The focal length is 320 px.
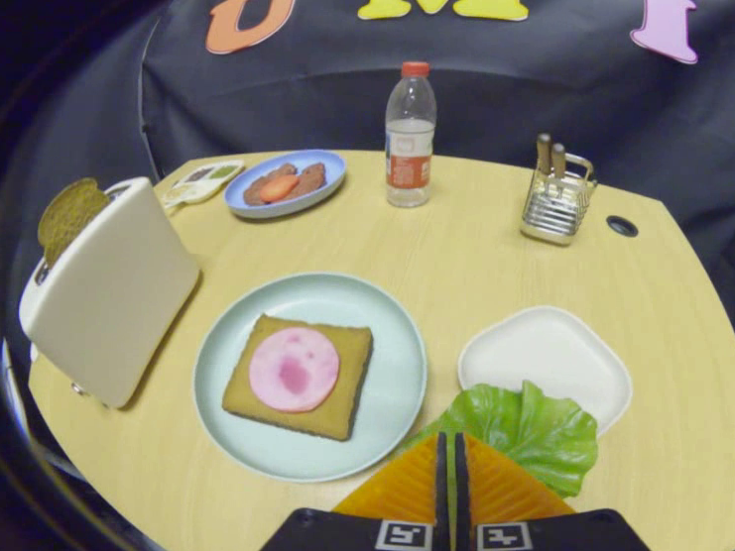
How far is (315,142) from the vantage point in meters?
0.724

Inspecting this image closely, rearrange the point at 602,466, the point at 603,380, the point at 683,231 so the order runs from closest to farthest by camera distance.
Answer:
the point at 602,466 → the point at 603,380 → the point at 683,231

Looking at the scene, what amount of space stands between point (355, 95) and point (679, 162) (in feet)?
2.571

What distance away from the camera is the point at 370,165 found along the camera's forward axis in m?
0.568

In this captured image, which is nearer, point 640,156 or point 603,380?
point 603,380

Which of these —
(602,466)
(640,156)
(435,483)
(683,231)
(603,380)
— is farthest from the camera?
(683,231)

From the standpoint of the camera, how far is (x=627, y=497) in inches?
4.61

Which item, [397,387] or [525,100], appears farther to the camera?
[525,100]

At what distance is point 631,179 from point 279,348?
81.4 centimetres

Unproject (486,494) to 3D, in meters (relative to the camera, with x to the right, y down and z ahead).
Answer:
(0.033, 0.084, 0.077)

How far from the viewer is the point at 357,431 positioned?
210mm

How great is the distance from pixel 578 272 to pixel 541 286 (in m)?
0.065

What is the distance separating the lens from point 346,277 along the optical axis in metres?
0.299

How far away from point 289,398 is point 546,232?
356 millimetres

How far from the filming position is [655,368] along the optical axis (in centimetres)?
20.0

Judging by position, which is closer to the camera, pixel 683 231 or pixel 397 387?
pixel 397 387

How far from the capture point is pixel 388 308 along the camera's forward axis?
276 millimetres

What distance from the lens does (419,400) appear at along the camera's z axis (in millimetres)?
202

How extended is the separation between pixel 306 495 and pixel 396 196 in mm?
407

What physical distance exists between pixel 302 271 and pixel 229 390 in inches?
7.13

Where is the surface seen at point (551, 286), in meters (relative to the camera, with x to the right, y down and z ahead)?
(0.198, 0.012, 0.305)

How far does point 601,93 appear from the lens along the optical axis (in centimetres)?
42.4

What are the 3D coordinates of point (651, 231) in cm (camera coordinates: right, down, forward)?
(45.0, -9.9, 36.5)
